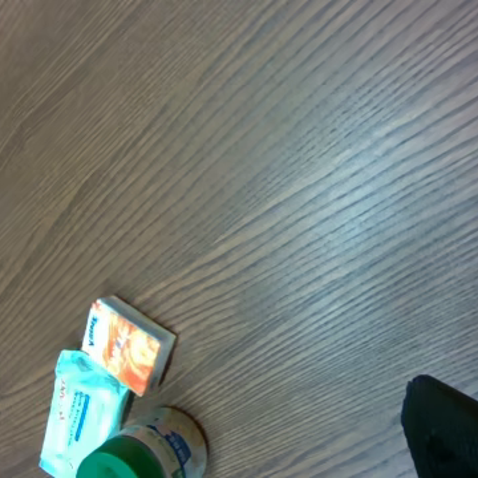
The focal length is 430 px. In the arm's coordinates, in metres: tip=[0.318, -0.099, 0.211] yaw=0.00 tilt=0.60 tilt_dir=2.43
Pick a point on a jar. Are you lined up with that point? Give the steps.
Jar: pixel (157, 449)
Spot straight below the gripper: (352, 274)
Offset right in the picture ≈ -0.123 m
Offset up in the picture ≈ -0.128 m
Picture right, in the arm's axes = (cos(yaw), sin(yaw)) = (cos(0.00), sin(0.00)) = (1.000, 0.000)
Picture up, in the arm's axes = (-sin(yaw), cos(yaw)) = (0.000, 1.000)
Move = offset right × picture right + offset up × picture up = -0.123 × (1.000, 0.000) + (-0.128) × (0.000, 1.000) = (-0.123, -0.128) m
New position = tip + move = (0.318, -0.099) + (-0.123, -0.128) = (0.195, -0.227) m
Length of the move = √((-0.123)² + (-0.128)²) = 0.178 m
Lined up (within 0.02 m)? 0.178 ≥ 0.02, so no
